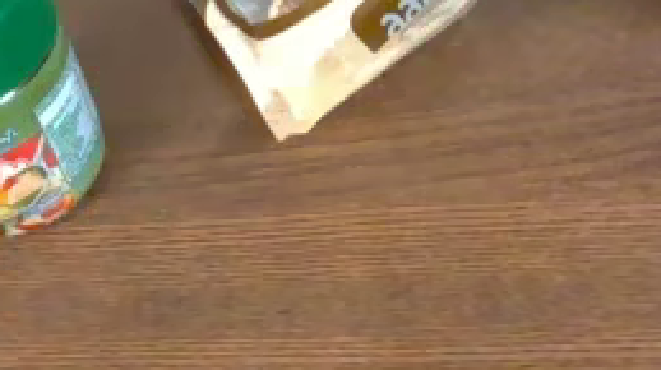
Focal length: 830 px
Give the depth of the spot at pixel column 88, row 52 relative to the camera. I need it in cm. 32.7 centimeters
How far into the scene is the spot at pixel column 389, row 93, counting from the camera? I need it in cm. 30.1 centimeters
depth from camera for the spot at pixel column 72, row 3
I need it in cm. 34.7 centimeters
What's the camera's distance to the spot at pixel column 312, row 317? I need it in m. 0.247 meters
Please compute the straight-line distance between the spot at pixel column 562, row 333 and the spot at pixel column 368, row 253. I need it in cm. 5.8 centimeters
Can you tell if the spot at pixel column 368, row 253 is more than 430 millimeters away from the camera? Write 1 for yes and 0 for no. 0
